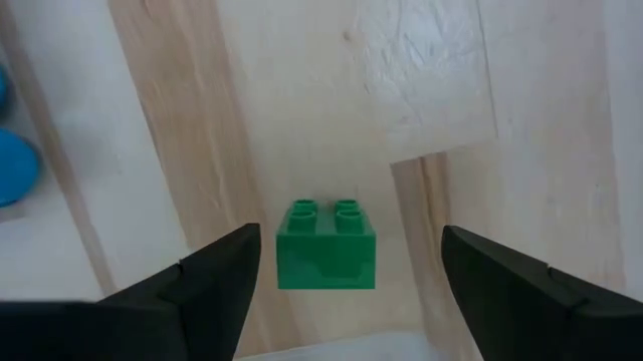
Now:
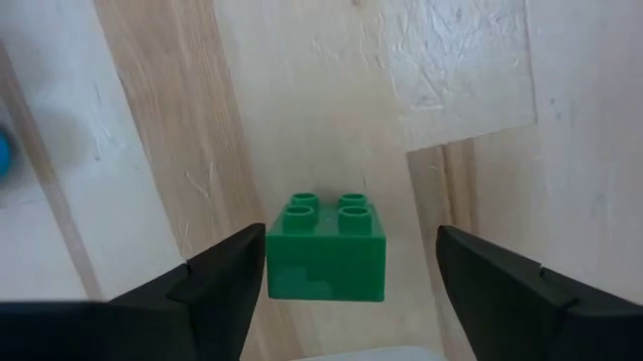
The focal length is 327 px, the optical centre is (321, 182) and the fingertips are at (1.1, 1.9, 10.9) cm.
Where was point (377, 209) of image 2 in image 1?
[368, 212]
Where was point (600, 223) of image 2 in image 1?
[550, 222]
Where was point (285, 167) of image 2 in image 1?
[287, 178]
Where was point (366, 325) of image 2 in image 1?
[359, 311]
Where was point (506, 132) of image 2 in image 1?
[473, 146]
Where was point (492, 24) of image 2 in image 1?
[459, 58]
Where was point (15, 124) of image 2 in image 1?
[41, 141]
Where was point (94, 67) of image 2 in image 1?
[117, 91]
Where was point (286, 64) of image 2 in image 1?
[288, 90]
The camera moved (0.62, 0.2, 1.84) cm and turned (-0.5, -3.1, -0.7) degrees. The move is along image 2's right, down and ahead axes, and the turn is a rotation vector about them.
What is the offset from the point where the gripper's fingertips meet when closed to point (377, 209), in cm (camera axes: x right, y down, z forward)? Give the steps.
Same point in image 1: (368, 212)
Lens distortion: small
Corrected for the turn = (368, 212) rotated by (0.5, 3.1, 0.7) degrees = (386, 210)
Shift in x = 386 − 377 = 9 px, too small to triangulate
Estimated depth ≈ 11.8 cm
Right of the camera = (x − centre x) × depth / focal length = (377 − 321) × 11.8 / 327 = 2.0 cm
Down from the camera = (y − centre y) × depth / focal length = (209 − 182) × 11.8 / 327 = 1.0 cm
From the fingertips = (right, down, depth) − fingertips = (2.0, 1.0, 11.8) − (1.1, 1.9, 10.9) = (0.9, -0.9, 0.9) cm
Between the fingers? maybe
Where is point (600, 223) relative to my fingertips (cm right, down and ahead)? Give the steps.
Same point in image 1: (550, 222)
Lens distortion: small
Corrected for the turn = (550, 222) rotated by (0.5, 3.1, 0.7) degrees = (577, 224)
Shift in x = 577 − 600 = -23 px
Pixels from centre = 577 − 321 = 256 px
Depth = (focal length × move right − pixels from centre × move ahead) / shift = (327 × 0.62 − 256 × 1.84) / (-23) = (202.74 − 471.04) / (-23) = -268.3 / (-23) = 11.7 cm
Right of the camera = (x − centre x) × depth / focal length = (600 − 321) × 11.7 / 327 = 10.0 cm
Down from the camera = (y − centre y) × depth / focal length = (223 − 182) × 11.7 / 327 = 1.5 cm
From the fingertips = (right, down, depth) − fingertips = (10.0, 1.5, 11.7) − (1.1, 1.9, 10.9) = (8.9, -0.4, 0.8) cm
Between the fingers? no
